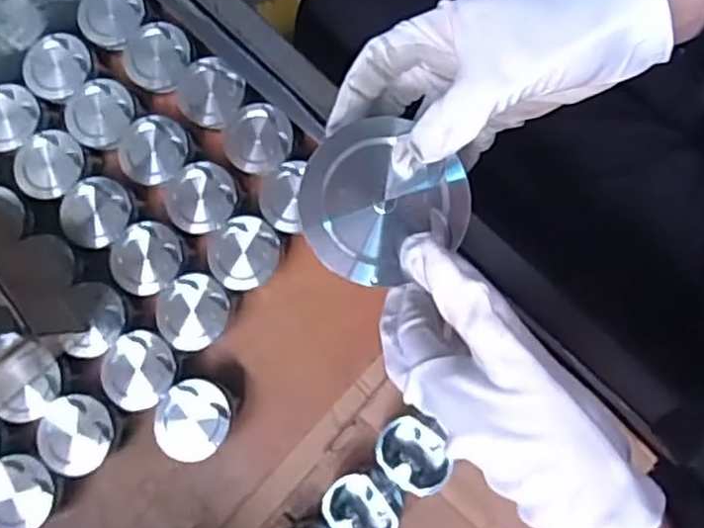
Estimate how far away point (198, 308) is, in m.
0.714
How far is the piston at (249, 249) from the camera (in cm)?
74.7
